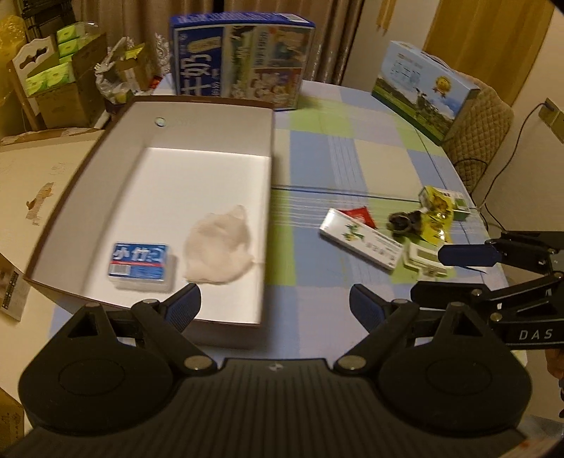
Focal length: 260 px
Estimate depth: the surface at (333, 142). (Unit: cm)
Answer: 54.1 cm.
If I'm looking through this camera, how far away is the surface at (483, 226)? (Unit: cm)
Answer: 46.6 cm.
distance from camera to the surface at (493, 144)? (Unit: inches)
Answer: 30.2 in.
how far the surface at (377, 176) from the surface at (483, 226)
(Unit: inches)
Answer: 11.4 in.
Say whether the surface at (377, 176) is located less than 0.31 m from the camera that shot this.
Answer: No.
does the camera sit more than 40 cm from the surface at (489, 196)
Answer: Yes.
